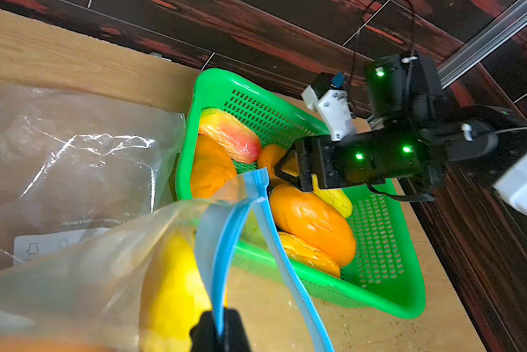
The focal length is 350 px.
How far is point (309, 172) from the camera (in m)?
0.440
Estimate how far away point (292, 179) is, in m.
0.469
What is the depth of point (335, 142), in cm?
44.2
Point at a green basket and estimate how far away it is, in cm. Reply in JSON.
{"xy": [381, 281], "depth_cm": 48.8}
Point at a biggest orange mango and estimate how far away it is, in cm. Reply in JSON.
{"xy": [305, 216], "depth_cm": 46.0}
